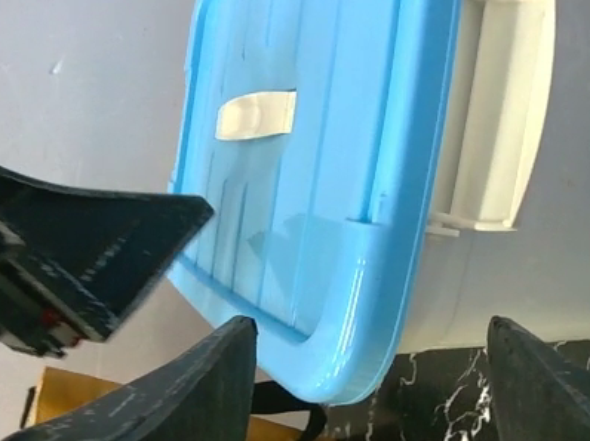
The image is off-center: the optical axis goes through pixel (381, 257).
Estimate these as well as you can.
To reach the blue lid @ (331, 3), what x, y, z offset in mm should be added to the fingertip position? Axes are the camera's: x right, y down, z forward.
(-19, -126, 92)

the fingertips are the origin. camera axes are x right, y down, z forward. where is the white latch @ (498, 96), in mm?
(43, -76, 55)

